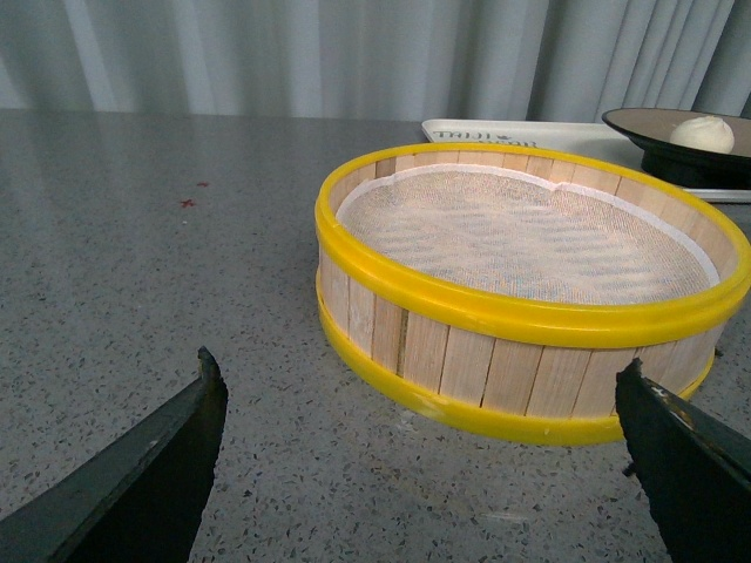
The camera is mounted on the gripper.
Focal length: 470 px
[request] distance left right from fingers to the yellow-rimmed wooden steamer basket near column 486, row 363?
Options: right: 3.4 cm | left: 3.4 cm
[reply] right: 3.4 cm
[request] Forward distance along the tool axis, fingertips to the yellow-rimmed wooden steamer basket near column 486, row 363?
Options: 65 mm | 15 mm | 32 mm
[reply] 65 mm
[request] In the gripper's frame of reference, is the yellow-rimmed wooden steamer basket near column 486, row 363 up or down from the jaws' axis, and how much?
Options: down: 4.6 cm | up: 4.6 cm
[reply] down: 4.6 cm
